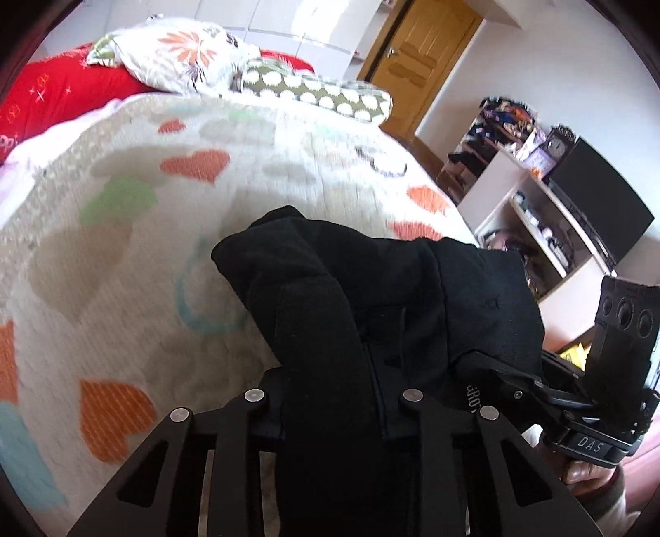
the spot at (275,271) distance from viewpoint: 0.102 m
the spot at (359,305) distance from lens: 0.128 m
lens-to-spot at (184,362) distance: 0.125 m
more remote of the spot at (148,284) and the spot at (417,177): the spot at (417,177)
